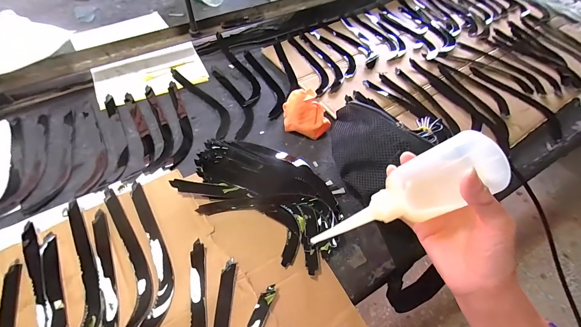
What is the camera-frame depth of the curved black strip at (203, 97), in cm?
55.2
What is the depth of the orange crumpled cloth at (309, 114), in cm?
49.2
